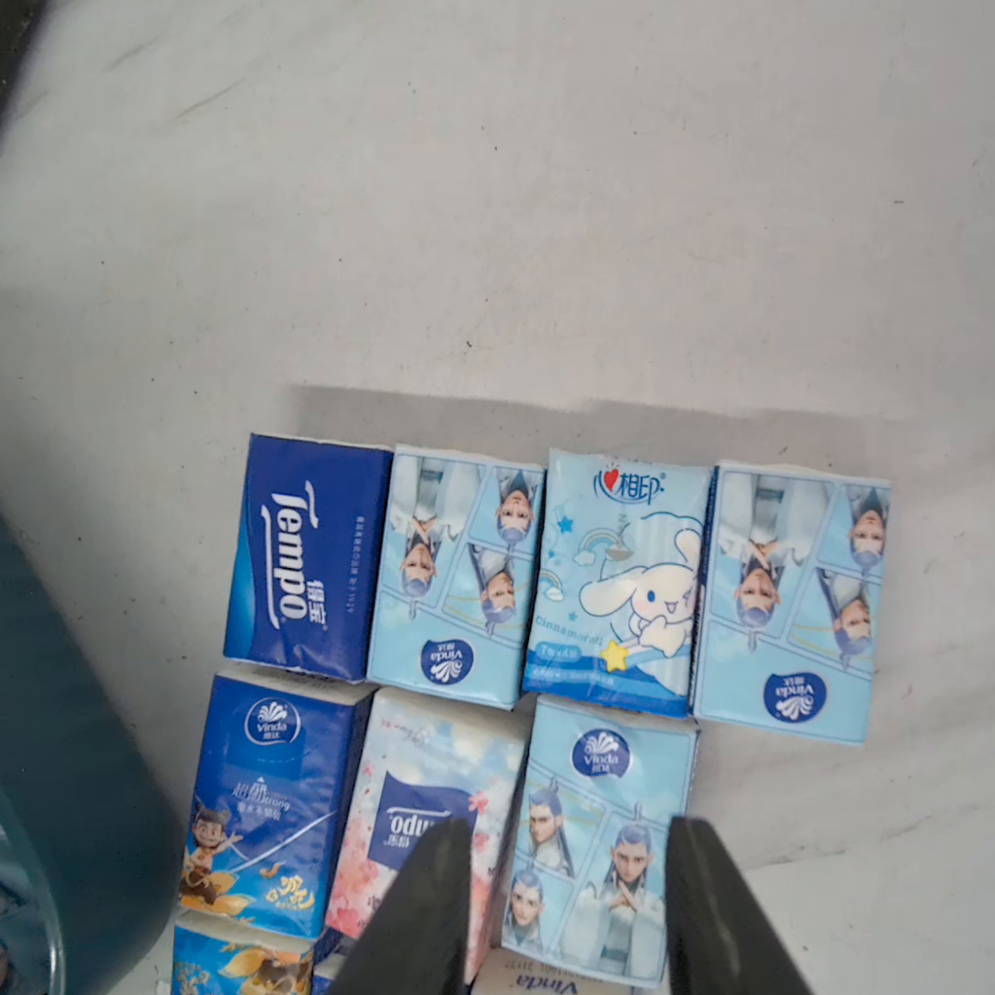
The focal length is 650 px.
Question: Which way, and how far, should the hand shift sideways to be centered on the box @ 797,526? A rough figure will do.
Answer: Right: 7 cm

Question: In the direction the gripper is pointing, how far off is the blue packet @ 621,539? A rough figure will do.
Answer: 11 cm

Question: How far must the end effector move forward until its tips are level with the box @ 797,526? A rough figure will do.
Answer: 11 cm

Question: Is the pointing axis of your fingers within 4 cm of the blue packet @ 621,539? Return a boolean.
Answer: True

